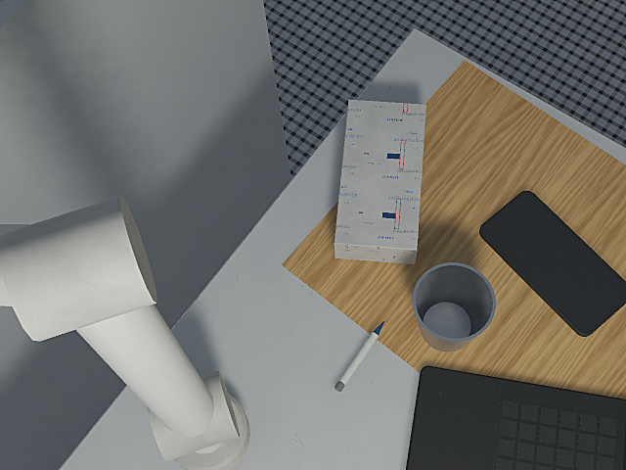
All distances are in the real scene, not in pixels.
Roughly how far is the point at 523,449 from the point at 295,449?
0.223 metres

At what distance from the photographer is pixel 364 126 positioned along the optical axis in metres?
0.996

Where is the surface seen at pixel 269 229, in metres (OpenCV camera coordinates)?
(-0.048, -0.006, 1.004)

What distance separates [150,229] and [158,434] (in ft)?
2.149

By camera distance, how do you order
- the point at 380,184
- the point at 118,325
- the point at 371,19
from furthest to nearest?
1. the point at 371,19
2. the point at 380,184
3. the point at 118,325

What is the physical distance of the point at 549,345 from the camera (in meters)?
0.939

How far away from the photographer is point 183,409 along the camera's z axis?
72.3 centimetres

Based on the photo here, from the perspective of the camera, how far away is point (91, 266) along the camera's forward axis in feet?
1.574

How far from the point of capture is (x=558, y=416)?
35.40 inches

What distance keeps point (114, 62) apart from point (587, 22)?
132.4cm

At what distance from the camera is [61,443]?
1594mm

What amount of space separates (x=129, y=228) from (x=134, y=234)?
0.048 ft

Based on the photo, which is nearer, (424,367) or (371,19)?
(424,367)

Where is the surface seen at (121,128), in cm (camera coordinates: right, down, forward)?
(-24.5, -13.6, 117.2)

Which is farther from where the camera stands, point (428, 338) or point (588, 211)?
point (588, 211)

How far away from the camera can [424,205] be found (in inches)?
39.55

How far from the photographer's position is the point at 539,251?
3.180ft

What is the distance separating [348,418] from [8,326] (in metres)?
0.529

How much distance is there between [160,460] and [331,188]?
343mm

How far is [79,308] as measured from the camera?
0.486m

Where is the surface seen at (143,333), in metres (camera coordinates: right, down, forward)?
(-0.106, 0.061, 0.570)

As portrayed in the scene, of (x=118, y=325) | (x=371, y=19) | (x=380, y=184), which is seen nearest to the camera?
(x=118, y=325)

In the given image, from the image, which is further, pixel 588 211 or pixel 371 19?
pixel 371 19
